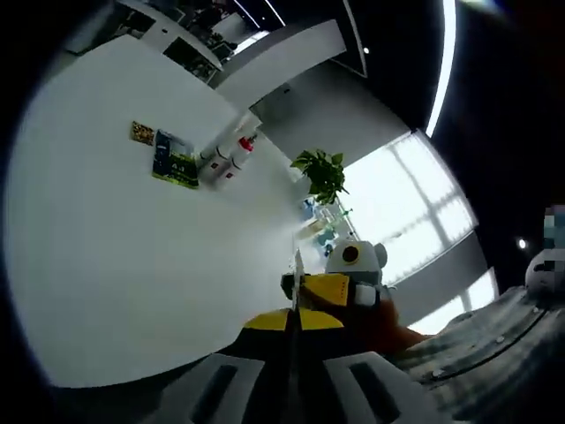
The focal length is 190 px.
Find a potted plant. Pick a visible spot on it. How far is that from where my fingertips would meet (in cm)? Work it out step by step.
Where the fingertips would meet: pixel (287, 295), depth ≈ 12.4 cm
Potted plant: pixel (320, 167), depth ≈ 110.9 cm
Forward = object depth − fingertip depth = 110.9 − 12.4 = 98.5 cm
Right of the fingertips ≈ 18.9 cm
Down from the fingertips ≈ -39.6 cm
Distance = √(forward² + right² + down²) = √(98.5² + 18.9² + (-39.6)²) = 107.8 cm
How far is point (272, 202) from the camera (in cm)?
72.3
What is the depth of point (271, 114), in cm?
303.9
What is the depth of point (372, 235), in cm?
230.3
